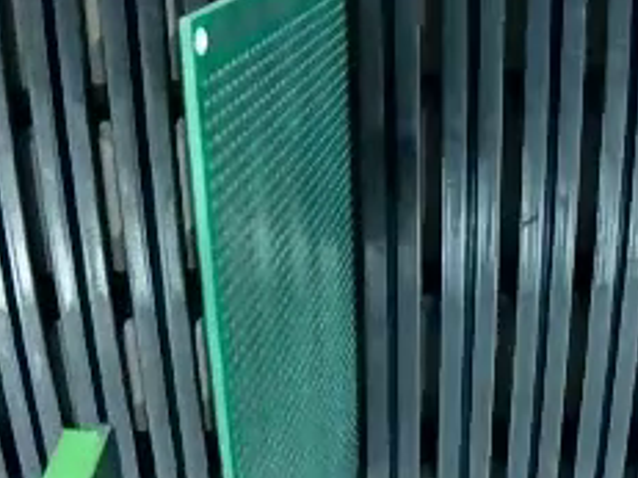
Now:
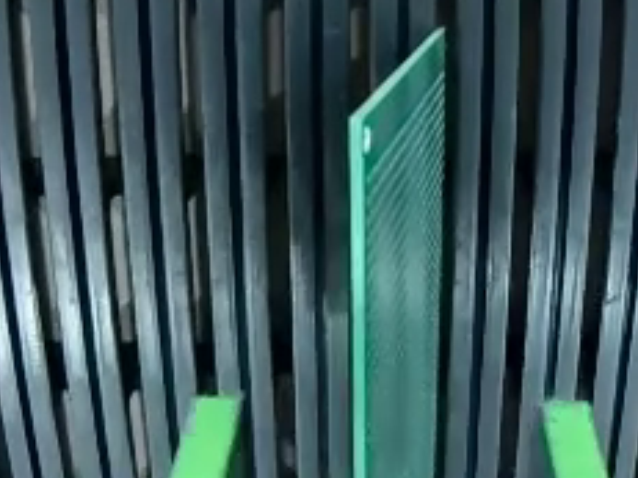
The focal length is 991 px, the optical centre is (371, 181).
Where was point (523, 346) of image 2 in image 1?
[440, 270]
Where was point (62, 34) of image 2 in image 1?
out of view
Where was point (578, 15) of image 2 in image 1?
out of view
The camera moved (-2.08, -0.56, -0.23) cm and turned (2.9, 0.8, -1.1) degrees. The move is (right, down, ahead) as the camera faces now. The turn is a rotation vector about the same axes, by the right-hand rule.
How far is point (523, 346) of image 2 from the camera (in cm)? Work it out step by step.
Same point in image 1: (440, 270)
Lens distortion: small
Corrected for the turn = (440, 270) rotated by (-2.9, -0.8, 1.1) degrees = (424, 322)
Parallax in x = 424 - 523 = -99 px
Pixels from centre = 424 - 371 = 53 px
Depth = (focal length · move right - pixels from centre · move ahead) / parallax = (991 · (-2.08) - 53 · (-0.23)) / (-99) = (-2061.28 - (-12.19)) / (-99) = -2049.09 / (-99) = 20.7 cm
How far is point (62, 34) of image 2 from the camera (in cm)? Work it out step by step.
Same point in image 1: out of view, so can't triangulate
Depth ≈ 18.0 cm
